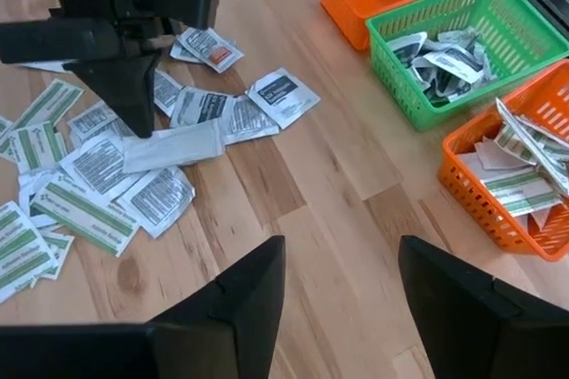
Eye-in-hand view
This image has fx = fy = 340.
The approach-axis offset between the TCP and the green-and-white strip @ <71, 204> is 17 centimetres.
In the photo, the green-and-white strip @ <71, 204> is found to the left of the gripper.
Straight-line range from the fingertips to the white printed packet @ <281, 95>: 25 centimetres.
The arm's lateral step to align the jaws with the orange basket @ <567, 103> is 21 centimetres to the right.
